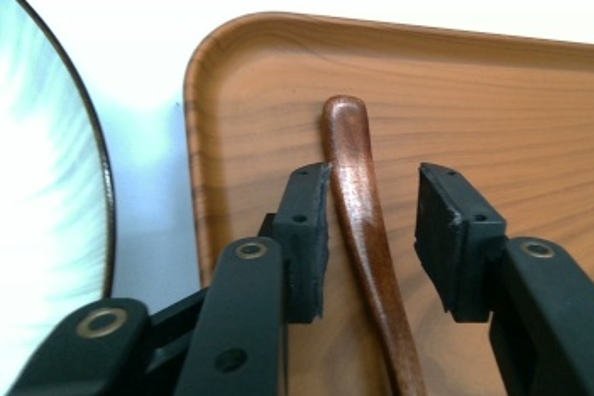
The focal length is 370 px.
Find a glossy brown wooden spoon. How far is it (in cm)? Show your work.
Pixel: (344, 121)
Edge pixels: (349, 252), (388, 244)
Size in pixels = sqrt((388 - 349)^2 + (252 - 244)^2) = 40 px
True size: about 1.3 cm
Depth = focal length * true size / size in pixels = 370 * 1.3 / 40 = 12.0 cm
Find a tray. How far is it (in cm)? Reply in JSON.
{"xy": [566, 122], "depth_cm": 17.4}
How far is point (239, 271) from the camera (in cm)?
6.5
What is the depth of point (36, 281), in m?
0.08
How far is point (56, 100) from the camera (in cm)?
7.8
